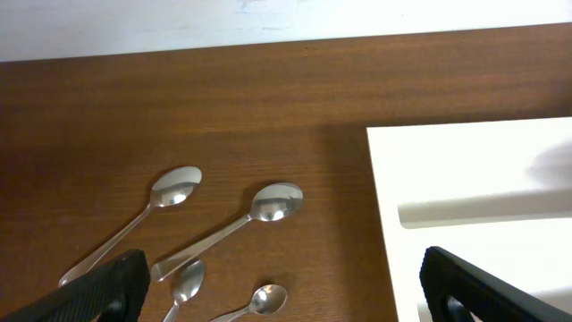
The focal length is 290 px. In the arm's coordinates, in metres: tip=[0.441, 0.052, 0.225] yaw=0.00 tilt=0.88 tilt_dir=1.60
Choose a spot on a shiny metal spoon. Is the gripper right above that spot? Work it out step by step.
Shiny metal spoon: at (175, 184)
Going straight down, the gripper lands at: (291, 283)
Gap right in the picture ~ -0.138 m
Gap up in the picture ~ 0.106 m
Picture right, in the arm's axes = (cos(yaw), sin(yaw)) = (cos(0.00), sin(0.00)) = (1.000, 0.000)
Picture up, in the arm's axes = (-sin(yaw), cos(yaw)) = (0.000, 1.000)
Move = gap right * picture right + gap up * picture up = -0.138 * (1.000, 0.000) + 0.106 * (0.000, 1.000) = (-0.138, 0.106) m
Goal = tip + move = (0.441, 0.052) + (-0.138, 0.106) = (0.303, 0.158) m
Length of the move = sqrt((-0.138)**2 + 0.106**2) = 0.174 m
Lined up (within 0.02 m)? 0.174 >= 0.02, so no
